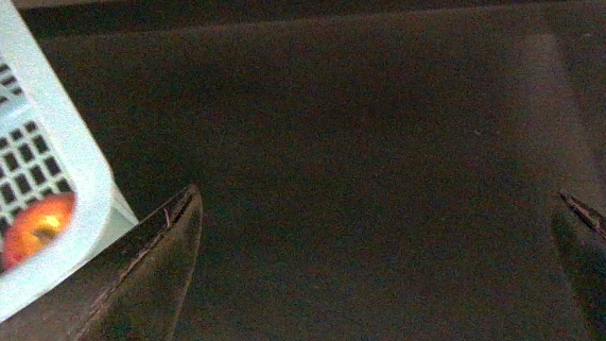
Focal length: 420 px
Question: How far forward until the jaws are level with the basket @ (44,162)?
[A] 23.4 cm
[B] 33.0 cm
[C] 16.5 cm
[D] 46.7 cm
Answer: [A] 23.4 cm

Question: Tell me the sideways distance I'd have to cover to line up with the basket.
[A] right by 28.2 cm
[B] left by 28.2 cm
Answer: [B] left by 28.2 cm

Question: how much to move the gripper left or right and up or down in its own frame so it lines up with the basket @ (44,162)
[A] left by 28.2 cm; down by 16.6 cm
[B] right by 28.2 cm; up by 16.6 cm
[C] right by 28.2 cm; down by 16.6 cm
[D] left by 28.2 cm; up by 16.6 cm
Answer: [A] left by 28.2 cm; down by 16.6 cm

